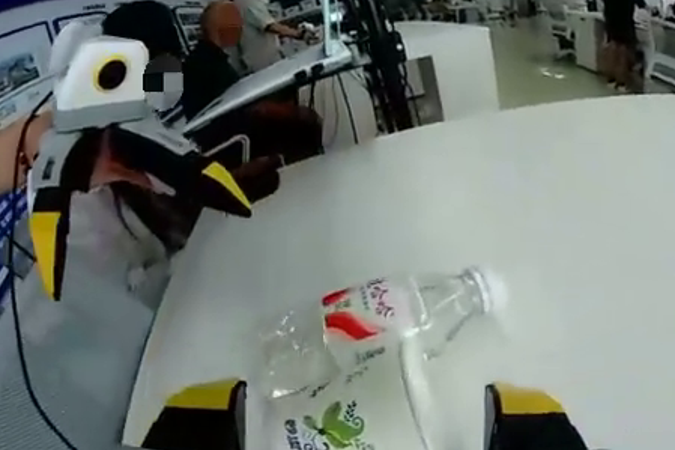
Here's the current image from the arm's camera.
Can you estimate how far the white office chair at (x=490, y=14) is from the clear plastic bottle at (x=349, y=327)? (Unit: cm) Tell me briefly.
Looks like 606.4 cm.

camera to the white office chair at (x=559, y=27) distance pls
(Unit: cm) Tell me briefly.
About 280.9 cm from the camera.

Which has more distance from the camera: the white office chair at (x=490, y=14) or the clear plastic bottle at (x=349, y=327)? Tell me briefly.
The white office chair, by depth.

